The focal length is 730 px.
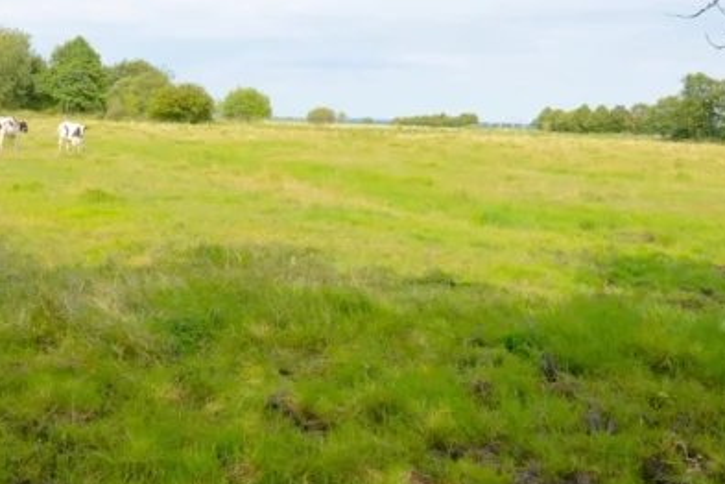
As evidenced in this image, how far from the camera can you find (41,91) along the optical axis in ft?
224

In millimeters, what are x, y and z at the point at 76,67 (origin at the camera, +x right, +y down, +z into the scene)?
(-27881, -17081, 68156)

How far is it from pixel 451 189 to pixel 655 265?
365 inches

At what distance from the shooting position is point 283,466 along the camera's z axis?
15.4ft

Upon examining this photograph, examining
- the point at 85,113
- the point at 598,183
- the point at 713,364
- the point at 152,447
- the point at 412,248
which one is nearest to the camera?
the point at 152,447

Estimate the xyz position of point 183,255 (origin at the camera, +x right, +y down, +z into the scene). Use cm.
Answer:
(-245, 15, 987)

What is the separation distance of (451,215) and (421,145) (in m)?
23.6

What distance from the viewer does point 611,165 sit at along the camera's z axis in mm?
30489

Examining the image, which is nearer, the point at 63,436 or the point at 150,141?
the point at 63,436

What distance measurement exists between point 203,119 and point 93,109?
12934 millimetres

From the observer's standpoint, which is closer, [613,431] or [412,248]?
[613,431]

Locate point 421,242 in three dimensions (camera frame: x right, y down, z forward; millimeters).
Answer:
(939, -40, 12108)

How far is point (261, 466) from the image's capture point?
470cm

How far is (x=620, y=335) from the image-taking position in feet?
23.5

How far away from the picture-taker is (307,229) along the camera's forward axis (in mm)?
12660

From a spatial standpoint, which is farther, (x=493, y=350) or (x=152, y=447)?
(x=493, y=350)

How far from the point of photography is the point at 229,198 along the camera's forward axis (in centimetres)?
1598

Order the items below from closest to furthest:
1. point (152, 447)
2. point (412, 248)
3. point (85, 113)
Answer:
point (152, 447), point (412, 248), point (85, 113)

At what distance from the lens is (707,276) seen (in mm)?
10588

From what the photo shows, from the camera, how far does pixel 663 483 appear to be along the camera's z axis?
4.87 m

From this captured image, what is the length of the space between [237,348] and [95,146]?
962 inches

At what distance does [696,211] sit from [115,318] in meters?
15.4

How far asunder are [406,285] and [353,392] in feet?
11.4
